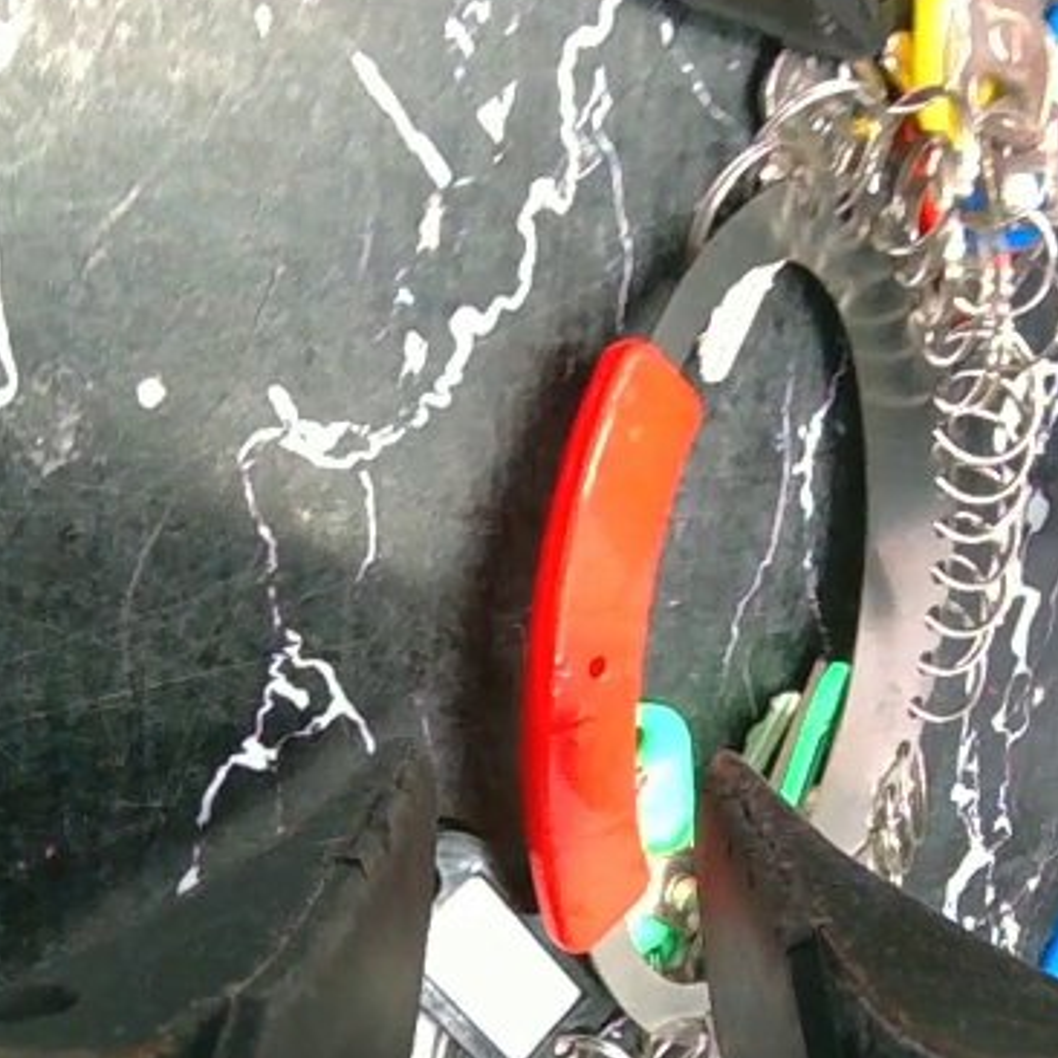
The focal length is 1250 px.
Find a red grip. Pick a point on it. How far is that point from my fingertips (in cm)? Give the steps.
Where the fingertips would meet: at (558, 765), depth ≈ 14.9 cm
Red grip: at (640, 417), depth ≈ 15.6 cm
Forward = object depth - fingertip depth = 15.6 - 14.9 = 0.7 cm
Right of the fingertips ≈ 1.0 cm
Down from the fingertips ≈ -4.2 cm
Straight-line distance = sqrt(forward^2 + right^2 + down^2) = sqrt(0.7^2 + 1.0^2 + (-4.2)^2) = 4.4 cm
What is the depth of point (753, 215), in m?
0.172
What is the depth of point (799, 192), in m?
0.177
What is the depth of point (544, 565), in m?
0.156
